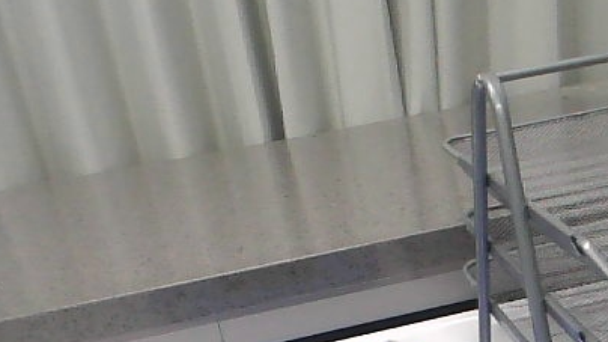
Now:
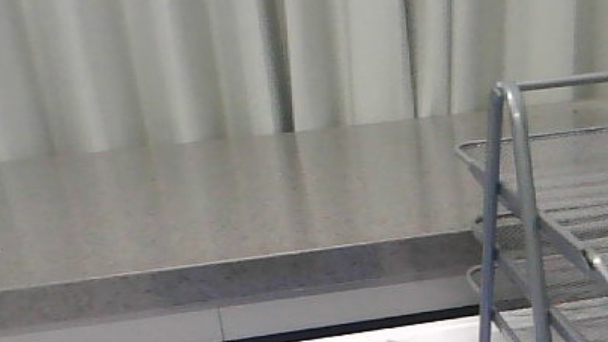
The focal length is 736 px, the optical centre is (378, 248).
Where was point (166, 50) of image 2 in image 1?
[151, 68]
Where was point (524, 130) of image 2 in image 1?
[507, 120]
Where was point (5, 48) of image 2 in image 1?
out of view
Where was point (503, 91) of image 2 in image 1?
[483, 83]
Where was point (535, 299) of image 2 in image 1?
[529, 288]
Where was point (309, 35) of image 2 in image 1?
[292, 42]
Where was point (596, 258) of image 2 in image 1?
[586, 243]
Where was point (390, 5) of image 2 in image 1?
[371, 6]
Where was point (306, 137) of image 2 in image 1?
[298, 144]
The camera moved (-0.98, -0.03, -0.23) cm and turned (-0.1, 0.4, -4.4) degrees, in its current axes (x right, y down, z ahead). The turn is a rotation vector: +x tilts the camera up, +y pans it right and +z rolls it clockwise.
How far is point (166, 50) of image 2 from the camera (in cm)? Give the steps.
Match in image 1: (151, 68)
Lens distortion: small
With the camera's turn undone = (151, 68) rotated by (0.1, -0.4, 4.4) degrees = (160, 49)
Parallax in x = 160 − 166 = -6 px, too small to triangulate
Estimated depth ≈ 123.4 cm
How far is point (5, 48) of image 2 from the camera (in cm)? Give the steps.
Match in image 1: out of view, so can't triangulate
Estimated depth ≈ 121.1 cm
